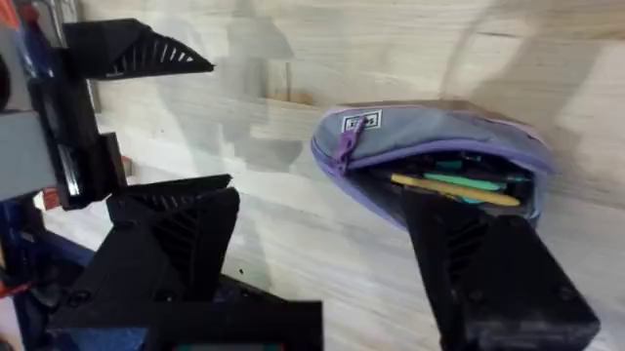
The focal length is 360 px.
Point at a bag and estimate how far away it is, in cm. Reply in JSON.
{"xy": [381, 141], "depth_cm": 31.7}
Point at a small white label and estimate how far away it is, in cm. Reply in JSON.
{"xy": [372, 116], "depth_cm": 33.5}
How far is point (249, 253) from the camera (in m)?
0.53
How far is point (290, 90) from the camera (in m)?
0.42
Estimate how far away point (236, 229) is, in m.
0.53
